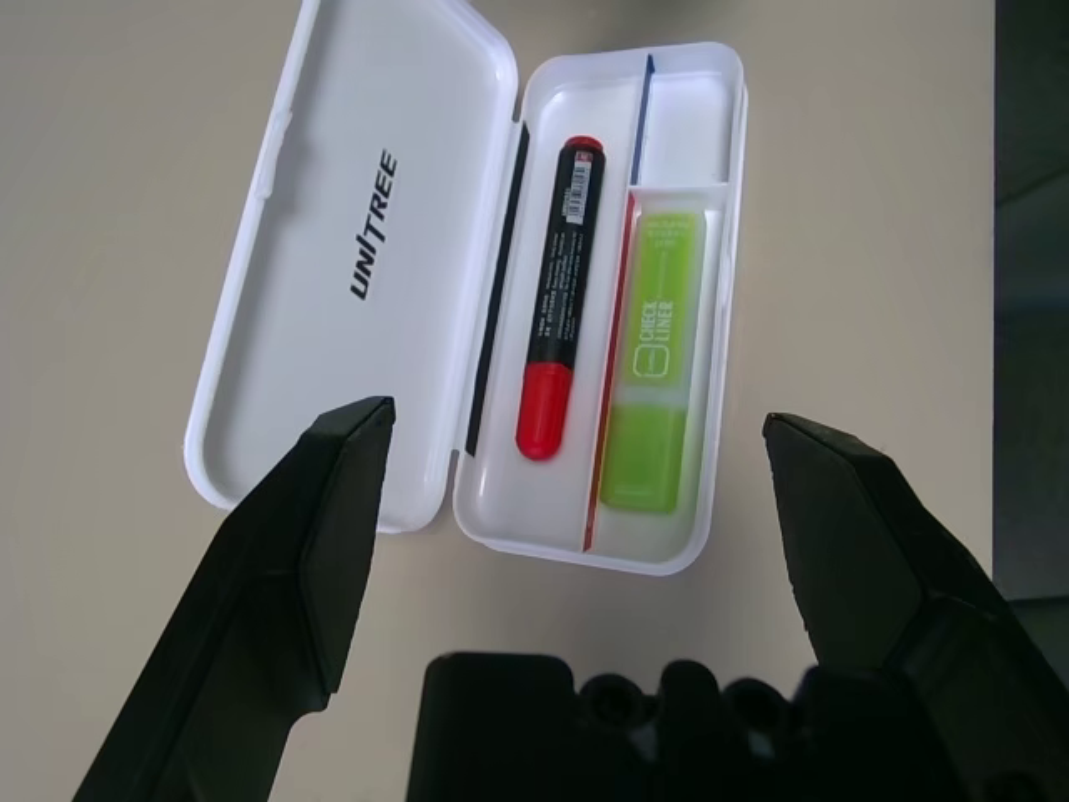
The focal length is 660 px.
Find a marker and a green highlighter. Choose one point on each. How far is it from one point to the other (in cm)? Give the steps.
Marker: pixel (580, 162), depth ≈ 24.7 cm
Green highlighter: pixel (652, 391), depth ≈ 22.0 cm
Gap across the image ≈ 8.9 cm
Depth gap = 24.7 - 22.0 = 2.7 cm
Straight-line distance = √(gap across the image² + depth gap²) = √(8.9² + 2.7²) = 9.3 cm
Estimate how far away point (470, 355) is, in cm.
24.7
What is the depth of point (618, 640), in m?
0.213
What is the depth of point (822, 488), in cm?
9.8
